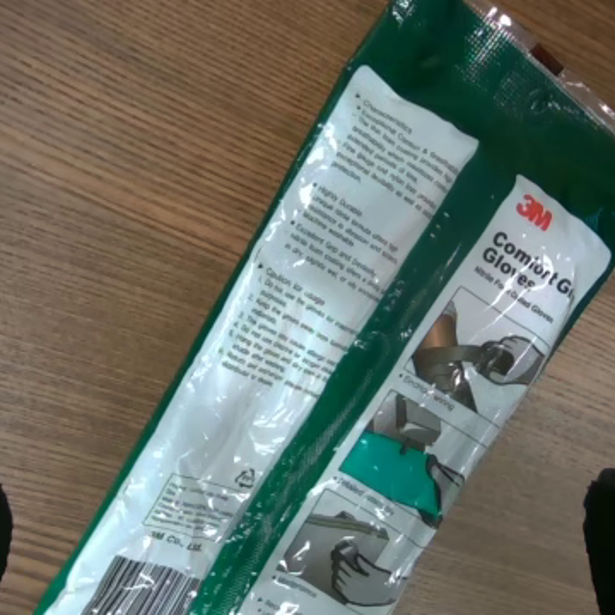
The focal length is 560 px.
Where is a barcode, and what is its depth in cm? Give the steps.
Pixel: (144, 588)
Opposite edges: (99, 585), (197, 585)
Size in the image = 197 - 99 = 98 px
Real size ≈ 3.6 cm
Distance from the camera = focal length · real size / size in the image = 560 · 3.6 / 98 = 20.6 cm
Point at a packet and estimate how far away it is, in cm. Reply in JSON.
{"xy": [474, 180], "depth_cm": 20.2}
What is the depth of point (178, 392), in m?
0.20
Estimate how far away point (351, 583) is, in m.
0.22
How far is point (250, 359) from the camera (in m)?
0.20
